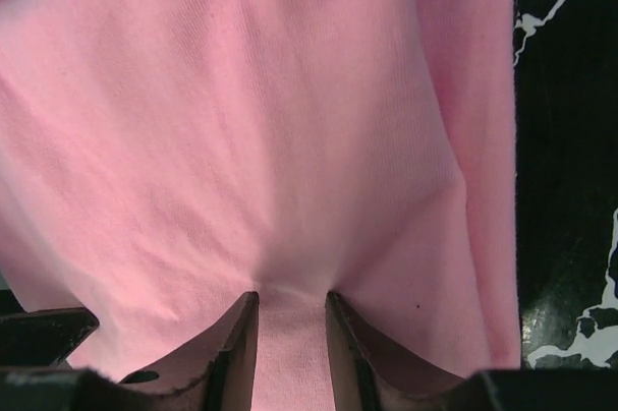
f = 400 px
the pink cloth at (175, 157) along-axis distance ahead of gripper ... 3.4 cm
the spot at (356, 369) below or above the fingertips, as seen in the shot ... below
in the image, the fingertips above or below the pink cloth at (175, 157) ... below
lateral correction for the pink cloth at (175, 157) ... left
